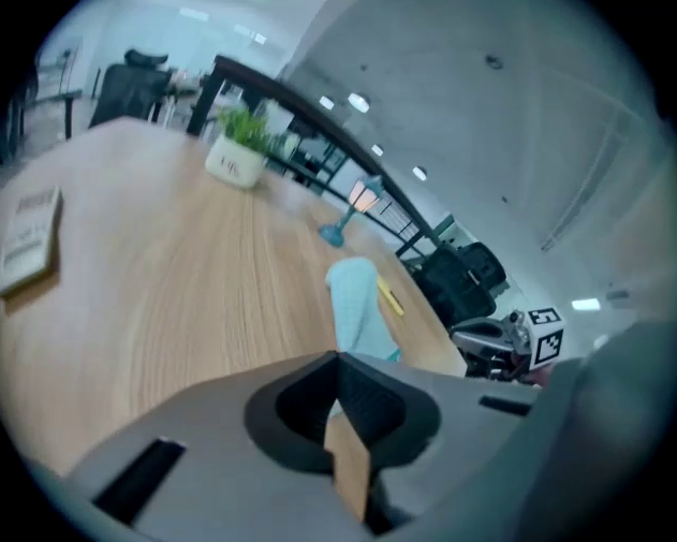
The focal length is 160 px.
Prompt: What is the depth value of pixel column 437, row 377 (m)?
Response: approximately 0.054 m

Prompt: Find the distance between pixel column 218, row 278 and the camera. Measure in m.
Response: approximately 0.162 m

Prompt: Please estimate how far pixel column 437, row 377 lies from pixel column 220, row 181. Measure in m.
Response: approximately 0.423 m

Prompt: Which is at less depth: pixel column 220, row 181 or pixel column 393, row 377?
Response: pixel column 393, row 377

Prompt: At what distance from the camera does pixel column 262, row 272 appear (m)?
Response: approximately 0.211 m

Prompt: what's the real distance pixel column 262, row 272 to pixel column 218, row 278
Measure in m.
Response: approximately 0.060 m

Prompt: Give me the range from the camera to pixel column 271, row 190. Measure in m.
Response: approximately 0.388 m

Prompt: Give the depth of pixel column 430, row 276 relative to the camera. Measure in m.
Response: approximately 0.981 m

